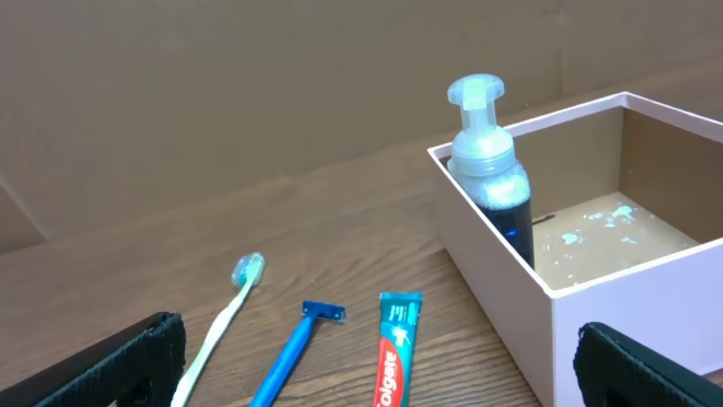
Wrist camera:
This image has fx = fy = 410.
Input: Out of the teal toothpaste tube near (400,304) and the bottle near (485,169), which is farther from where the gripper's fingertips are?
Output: teal toothpaste tube
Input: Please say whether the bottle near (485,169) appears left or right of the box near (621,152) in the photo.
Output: left
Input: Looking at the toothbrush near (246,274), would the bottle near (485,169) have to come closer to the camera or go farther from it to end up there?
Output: farther
